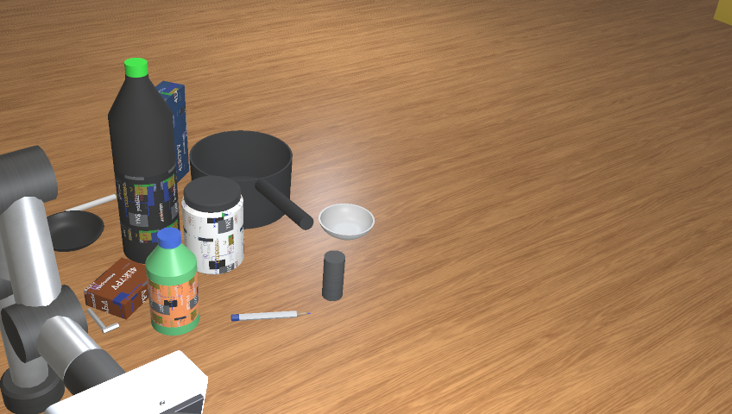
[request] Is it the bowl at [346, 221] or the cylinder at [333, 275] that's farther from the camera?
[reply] The bowl.
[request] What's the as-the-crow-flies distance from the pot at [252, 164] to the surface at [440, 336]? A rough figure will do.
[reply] 0.5 m.
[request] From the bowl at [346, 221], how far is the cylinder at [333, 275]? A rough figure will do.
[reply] 0.2 m.
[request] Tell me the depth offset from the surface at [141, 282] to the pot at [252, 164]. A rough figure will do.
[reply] 0.3 m.
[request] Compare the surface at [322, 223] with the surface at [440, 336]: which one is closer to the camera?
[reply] The surface at [440, 336].
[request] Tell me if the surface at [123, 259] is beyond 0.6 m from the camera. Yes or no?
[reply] Yes.
